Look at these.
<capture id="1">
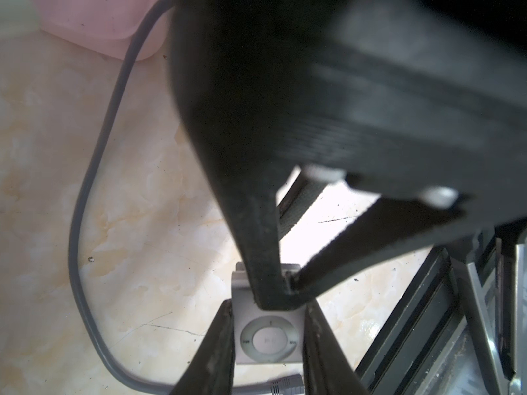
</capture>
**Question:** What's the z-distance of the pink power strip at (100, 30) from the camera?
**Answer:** 4.4in

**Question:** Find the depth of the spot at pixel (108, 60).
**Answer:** 5.4in

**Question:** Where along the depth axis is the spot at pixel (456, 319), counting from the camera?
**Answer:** 8.2in

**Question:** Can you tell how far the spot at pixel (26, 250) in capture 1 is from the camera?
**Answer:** 5.8in

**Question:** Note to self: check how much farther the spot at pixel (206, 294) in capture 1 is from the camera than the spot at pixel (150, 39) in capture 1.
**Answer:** 1.3in

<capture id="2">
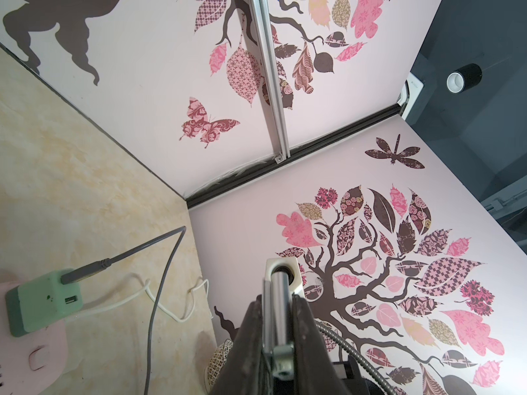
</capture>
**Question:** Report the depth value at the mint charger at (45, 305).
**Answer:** 8.2in

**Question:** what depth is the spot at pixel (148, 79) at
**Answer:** 19.8in

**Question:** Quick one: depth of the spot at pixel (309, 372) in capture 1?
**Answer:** 3.2in

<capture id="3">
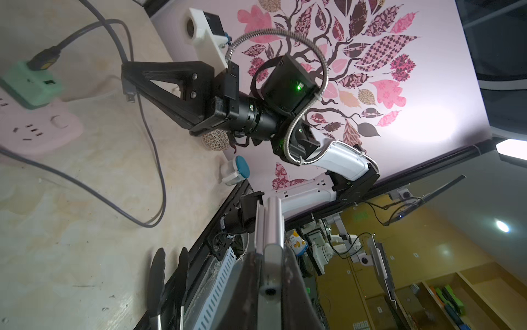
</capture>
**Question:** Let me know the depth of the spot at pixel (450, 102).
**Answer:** 26.4in

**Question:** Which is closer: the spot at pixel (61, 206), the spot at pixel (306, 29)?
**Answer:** the spot at pixel (61, 206)

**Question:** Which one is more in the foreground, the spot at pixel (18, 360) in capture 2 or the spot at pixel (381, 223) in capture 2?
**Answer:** the spot at pixel (18, 360) in capture 2

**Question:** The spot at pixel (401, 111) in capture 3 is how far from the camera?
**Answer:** 27.6in

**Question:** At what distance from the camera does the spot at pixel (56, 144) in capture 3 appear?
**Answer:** 10.0in

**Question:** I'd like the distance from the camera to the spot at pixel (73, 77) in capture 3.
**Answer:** 13.3in

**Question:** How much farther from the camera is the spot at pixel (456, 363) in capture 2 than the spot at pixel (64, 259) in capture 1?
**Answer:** 16.7in

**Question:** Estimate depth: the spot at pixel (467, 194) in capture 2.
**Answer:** 28.6in

